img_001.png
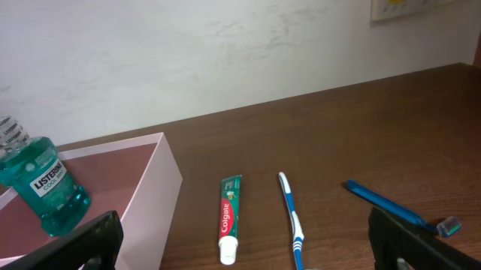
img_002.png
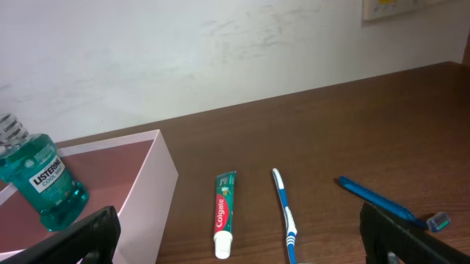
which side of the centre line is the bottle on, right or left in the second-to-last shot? left
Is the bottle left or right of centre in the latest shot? left
